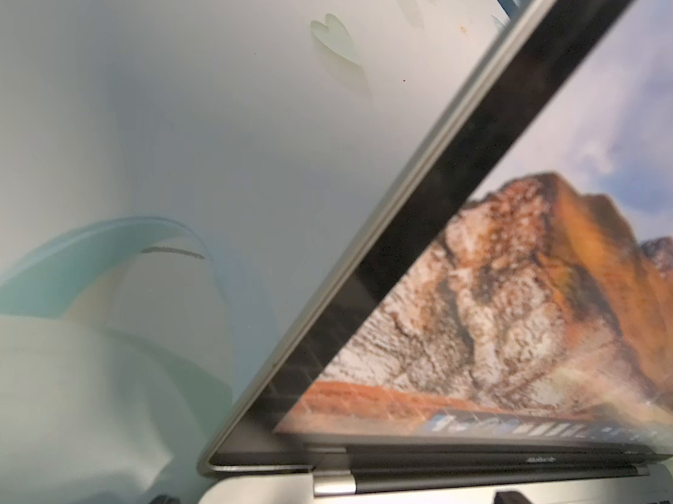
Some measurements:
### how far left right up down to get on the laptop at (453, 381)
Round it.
3 centimeters right and 2 centimeters up

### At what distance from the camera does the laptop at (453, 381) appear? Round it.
10 centimeters

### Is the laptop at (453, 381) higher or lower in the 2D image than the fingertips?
higher

